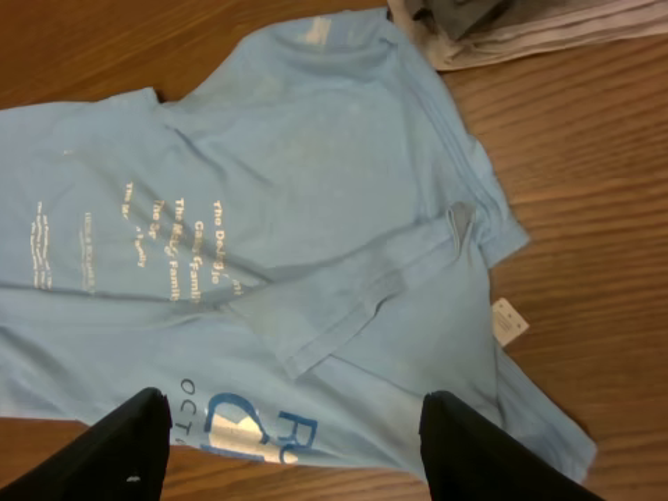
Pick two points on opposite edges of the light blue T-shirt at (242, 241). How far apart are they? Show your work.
Real size ≈ 35.7 cm
Opposite edges: (223, 453), (262, 30)
Size in pixels = √((262 - 223)² + (453 - 30)²) = 425 px
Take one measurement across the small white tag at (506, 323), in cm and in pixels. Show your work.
Real size ≈ 2.4 cm
Opposite edges: (493, 307), (515, 335)
Size in pixels = √((515 - 493)² + (335 - 307)²) = 36 px
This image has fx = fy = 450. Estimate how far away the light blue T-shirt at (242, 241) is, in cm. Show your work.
Distance from the camera = focal length · real size / size in pixels = 450 · 35.7 / 425 = 37.8 cm
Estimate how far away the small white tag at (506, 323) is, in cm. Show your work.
Distance from the camera = focal length · real size / size in pixels = 450 · 2.4 / 36 = 30.0 cm
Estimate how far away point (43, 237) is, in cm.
45.5
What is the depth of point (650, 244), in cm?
28.8
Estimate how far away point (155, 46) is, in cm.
41.8
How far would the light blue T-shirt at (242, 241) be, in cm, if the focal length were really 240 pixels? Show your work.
Distance from the camera = focal length · real size / size in pixels = 240 · 35.7 / 425 = 20.2 cm
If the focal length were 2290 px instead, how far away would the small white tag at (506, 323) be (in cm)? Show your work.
Distance from the camera = focal length · real size / size in pixels = 2290 · 2.4 / 36 = 152.7 cm
